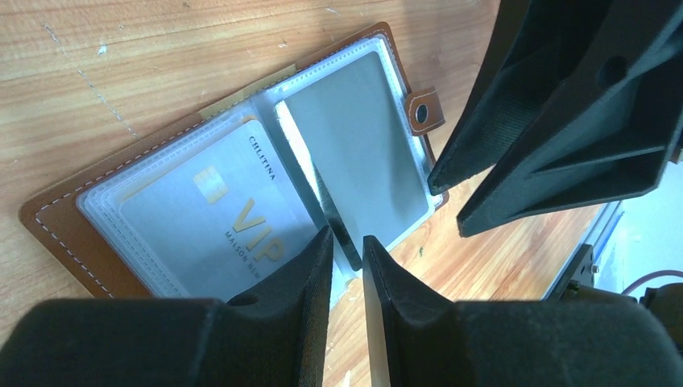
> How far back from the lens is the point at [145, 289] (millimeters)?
The point at [145, 289] sits about 112 millimeters away.
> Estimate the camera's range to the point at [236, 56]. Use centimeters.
Close to 13.1 centimeters.
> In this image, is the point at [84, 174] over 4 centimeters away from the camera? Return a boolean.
true
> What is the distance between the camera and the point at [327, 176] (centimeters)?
Around 14.5 centimeters.
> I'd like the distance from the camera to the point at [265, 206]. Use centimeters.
Close to 12.8 centimeters.
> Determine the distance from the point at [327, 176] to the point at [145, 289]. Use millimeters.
~77 millimeters
